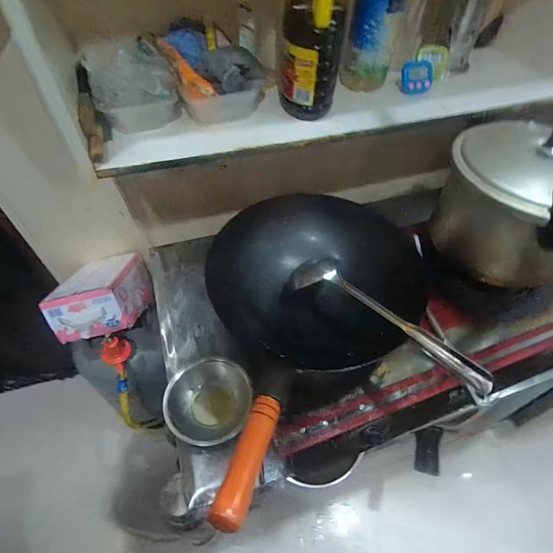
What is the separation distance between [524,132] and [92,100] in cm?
73.8

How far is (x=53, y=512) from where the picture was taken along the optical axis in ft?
4.350

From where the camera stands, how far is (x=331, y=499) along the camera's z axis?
1257 millimetres

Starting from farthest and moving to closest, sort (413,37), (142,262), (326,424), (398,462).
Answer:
(398,462) > (142,262) > (413,37) > (326,424)

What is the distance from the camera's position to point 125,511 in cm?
122.9

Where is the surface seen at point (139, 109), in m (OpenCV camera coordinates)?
(-0.234, -0.286, 0.608)

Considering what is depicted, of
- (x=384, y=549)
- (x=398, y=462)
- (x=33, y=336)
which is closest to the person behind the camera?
(x=384, y=549)

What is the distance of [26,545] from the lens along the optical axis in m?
1.244

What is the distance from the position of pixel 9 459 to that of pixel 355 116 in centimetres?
164.1

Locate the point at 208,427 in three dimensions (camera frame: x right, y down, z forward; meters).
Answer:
(-0.125, 0.276, 0.651)

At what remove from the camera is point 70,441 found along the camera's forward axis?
144.3 cm

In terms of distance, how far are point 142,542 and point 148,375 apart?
605 mm

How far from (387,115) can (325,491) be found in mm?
1219

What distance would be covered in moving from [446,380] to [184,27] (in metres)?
0.791

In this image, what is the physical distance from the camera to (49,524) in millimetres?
1305

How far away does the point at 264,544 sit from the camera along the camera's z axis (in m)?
1.177

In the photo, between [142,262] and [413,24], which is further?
[142,262]

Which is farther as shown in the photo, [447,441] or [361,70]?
[447,441]

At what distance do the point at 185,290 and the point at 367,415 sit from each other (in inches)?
18.74

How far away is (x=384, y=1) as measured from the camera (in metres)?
0.626

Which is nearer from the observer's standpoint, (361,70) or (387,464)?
(361,70)

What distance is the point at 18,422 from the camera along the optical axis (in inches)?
53.94

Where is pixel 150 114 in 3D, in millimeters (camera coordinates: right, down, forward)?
(-221, -285, 624)
